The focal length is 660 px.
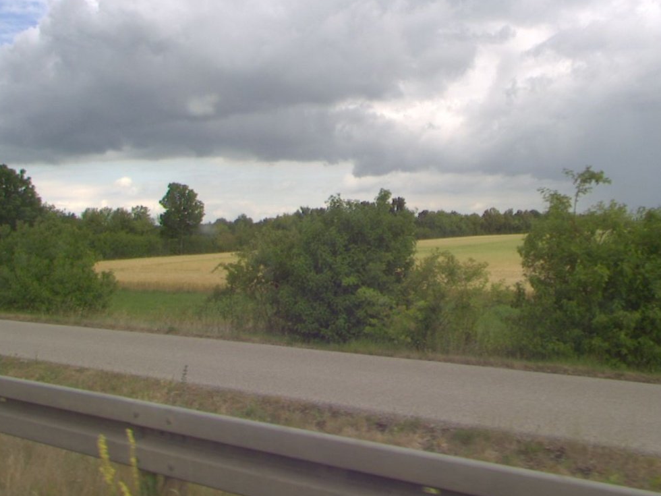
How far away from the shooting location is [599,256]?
8.76 metres

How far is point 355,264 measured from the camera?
10805 mm

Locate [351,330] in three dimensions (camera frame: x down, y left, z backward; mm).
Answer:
(1283, -350, -10721)

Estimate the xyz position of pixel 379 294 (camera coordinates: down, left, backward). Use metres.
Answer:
(0.72, -0.79, -10.57)

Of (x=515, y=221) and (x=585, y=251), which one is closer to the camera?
(x=585, y=251)

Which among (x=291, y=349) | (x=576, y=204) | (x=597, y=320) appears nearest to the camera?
(x=597, y=320)

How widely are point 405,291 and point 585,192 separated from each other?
339cm

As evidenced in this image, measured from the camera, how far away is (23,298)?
15.8 meters

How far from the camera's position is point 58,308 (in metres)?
15.1

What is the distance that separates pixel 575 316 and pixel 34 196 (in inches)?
2480

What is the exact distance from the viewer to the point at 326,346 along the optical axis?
33.9 feet

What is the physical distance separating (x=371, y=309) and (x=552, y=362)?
3.11 m

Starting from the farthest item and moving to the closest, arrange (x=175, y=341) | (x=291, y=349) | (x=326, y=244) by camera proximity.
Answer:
(x=326, y=244)
(x=175, y=341)
(x=291, y=349)

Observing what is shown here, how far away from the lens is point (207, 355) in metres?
9.11

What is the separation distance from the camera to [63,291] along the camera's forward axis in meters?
15.1

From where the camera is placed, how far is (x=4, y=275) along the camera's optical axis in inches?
643

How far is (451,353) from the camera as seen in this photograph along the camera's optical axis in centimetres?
946

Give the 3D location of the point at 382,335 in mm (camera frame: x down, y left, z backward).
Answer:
(1298, -813, -10153)

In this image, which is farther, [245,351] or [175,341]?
[175,341]

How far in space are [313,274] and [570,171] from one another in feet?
13.5

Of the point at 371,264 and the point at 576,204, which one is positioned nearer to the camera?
the point at 576,204

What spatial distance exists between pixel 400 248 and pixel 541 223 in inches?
95.7

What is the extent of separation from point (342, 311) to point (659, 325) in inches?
181
